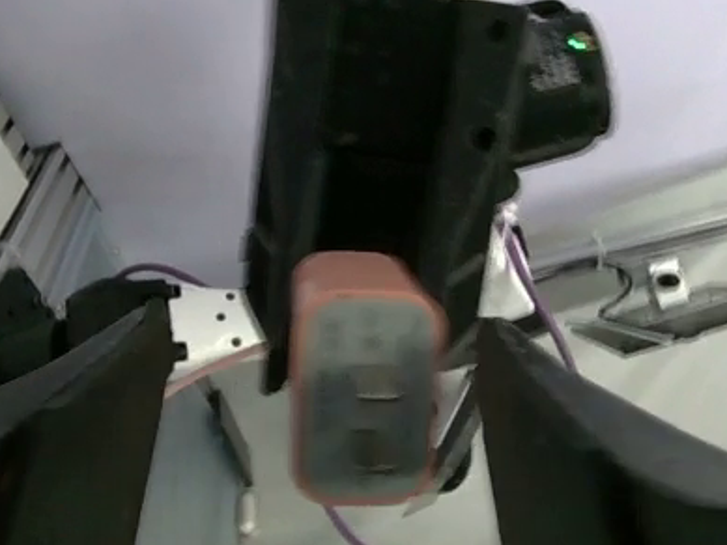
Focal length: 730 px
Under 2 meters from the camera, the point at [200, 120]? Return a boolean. true
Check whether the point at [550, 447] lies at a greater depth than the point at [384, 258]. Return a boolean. false
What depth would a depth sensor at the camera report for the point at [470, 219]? The depth is 0.207 meters.
